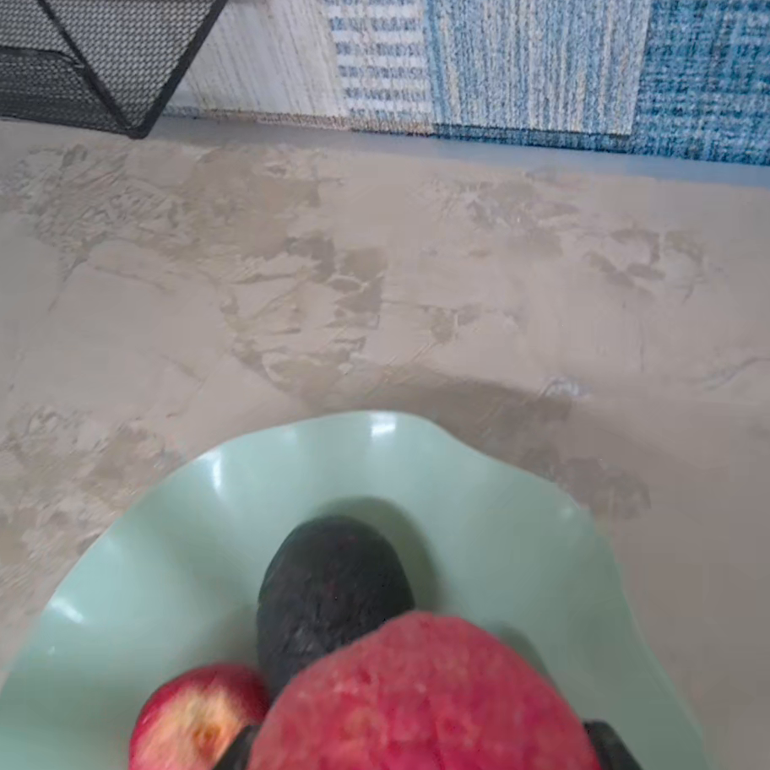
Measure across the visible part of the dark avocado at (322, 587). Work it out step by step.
Real size ≈ 5.3 cm
Opposite edges: (258, 628), (391, 545)
Size in the image = √((391 - 258)² + (628 - 545)²) = 157 px
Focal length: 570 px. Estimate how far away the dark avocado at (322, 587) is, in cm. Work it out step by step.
Depth = focal length · real size / size in the image = 570 · 5.3 / 157 = 19.2 cm
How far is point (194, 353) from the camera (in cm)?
33.3
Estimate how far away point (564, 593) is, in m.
0.19
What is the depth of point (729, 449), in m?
0.25
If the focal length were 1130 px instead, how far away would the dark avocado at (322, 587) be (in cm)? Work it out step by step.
Depth = focal length · real size / size in the image = 1130 · 5.3 / 157 = 38.1 cm
